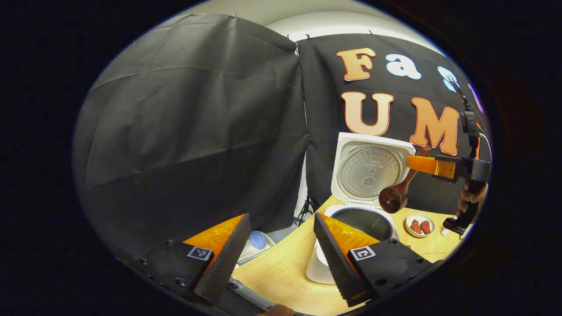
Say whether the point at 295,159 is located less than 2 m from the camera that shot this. yes
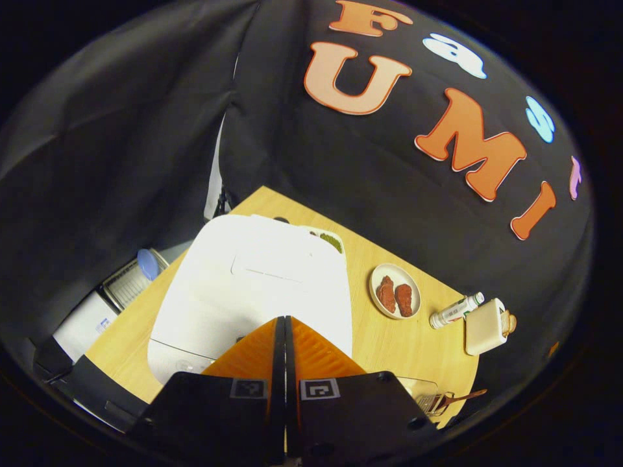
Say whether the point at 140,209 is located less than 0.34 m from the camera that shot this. no
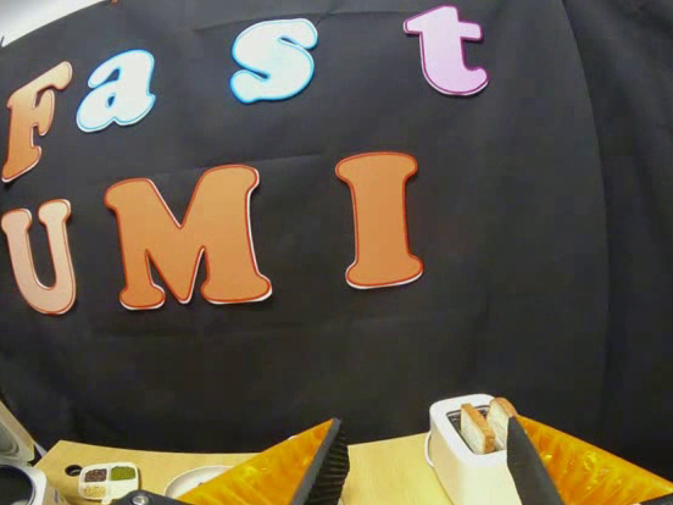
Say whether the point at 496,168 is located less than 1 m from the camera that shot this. yes
